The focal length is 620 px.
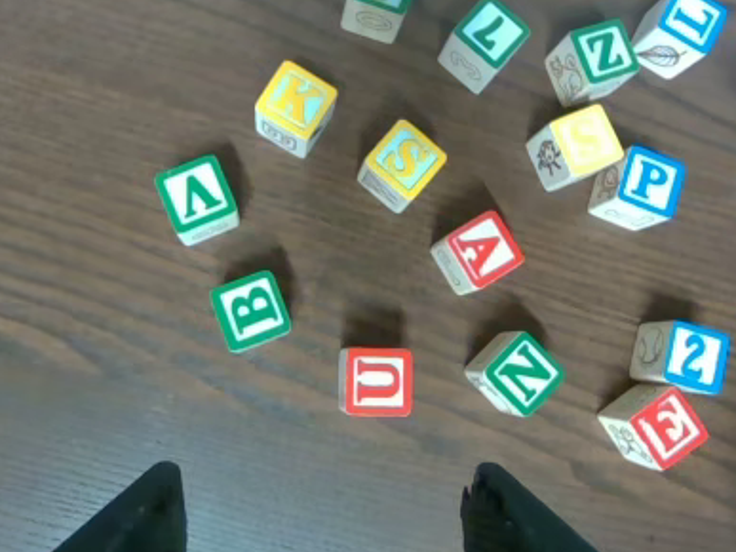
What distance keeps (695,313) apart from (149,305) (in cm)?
28.7

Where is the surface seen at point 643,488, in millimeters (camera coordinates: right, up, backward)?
(141, -109, -327)

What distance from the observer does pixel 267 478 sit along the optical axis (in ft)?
0.976

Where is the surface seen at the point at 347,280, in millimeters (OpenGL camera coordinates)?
(-12, -3, -316)

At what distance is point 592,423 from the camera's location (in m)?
0.327

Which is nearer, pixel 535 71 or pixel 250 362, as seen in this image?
pixel 250 362

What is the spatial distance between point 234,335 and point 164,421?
0.062 metres

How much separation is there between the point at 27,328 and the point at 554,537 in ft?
0.937

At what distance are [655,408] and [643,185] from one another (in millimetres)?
108

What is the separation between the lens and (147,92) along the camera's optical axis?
12.30 inches

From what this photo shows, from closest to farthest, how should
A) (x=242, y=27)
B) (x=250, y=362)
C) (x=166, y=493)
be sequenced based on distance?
(x=166, y=493) < (x=250, y=362) < (x=242, y=27)

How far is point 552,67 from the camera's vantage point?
0.344 meters

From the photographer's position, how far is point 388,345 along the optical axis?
0.316 meters

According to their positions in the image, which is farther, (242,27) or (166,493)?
(242,27)

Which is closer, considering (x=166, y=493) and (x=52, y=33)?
(x=166, y=493)

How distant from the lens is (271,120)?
0.292 metres

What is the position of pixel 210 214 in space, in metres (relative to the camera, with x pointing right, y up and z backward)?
(-0.073, 0.028, -0.279)

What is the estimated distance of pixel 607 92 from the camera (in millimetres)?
341

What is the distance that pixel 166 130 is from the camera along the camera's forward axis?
0.312 metres

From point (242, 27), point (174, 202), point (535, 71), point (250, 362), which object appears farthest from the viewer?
point (535, 71)

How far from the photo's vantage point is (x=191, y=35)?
320 mm

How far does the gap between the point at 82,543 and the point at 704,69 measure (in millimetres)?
401

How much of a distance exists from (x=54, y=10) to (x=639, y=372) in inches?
14.02
